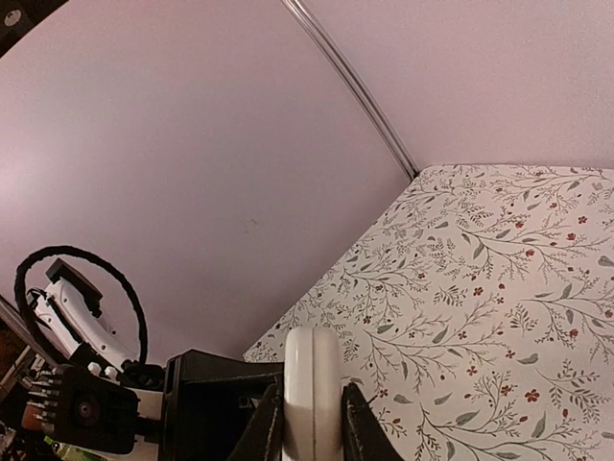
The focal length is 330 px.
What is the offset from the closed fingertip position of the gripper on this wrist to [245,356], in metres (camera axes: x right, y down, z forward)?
(-0.151, 0.251, 0.635)

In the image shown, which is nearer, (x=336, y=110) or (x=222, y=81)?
(x=222, y=81)

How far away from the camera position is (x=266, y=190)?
2.528ft

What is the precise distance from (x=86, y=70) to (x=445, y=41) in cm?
76.6

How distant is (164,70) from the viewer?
24.98 inches

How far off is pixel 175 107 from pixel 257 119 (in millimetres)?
197

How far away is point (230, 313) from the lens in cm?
76.4

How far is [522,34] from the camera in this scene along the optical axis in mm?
396

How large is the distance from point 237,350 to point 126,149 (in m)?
0.55

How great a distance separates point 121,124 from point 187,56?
21.7 cm

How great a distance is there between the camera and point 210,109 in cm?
69.3

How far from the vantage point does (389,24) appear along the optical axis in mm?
600

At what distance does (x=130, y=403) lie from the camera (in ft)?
0.43

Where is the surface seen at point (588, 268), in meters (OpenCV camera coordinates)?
(0.385, 0.055, 0.333)

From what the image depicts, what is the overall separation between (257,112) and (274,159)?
121 millimetres

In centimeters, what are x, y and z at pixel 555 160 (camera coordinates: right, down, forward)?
(49.3, -13.5, 51.5)

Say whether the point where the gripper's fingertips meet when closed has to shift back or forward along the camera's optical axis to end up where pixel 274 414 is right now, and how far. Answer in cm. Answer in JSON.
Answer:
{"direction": "back", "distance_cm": 1.8}

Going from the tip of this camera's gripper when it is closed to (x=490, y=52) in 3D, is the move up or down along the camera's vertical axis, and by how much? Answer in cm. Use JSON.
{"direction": "up", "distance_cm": 37.3}

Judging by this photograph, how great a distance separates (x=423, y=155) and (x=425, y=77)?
25.4 cm

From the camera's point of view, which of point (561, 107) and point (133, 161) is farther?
point (133, 161)

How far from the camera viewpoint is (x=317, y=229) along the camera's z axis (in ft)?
2.75

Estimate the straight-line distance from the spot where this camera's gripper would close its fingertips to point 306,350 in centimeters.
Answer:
1.9

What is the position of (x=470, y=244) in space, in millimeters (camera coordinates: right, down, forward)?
(291, 28, 540)

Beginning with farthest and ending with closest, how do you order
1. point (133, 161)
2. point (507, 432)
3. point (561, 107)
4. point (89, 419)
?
1. point (133, 161)
2. point (561, 107)
3. point (507, 432)
4. point (89, 419)

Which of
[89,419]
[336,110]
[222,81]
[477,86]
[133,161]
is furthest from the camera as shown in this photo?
[336,110]

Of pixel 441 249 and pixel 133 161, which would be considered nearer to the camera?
pixel 441 249

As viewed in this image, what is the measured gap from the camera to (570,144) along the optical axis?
18.24 inches
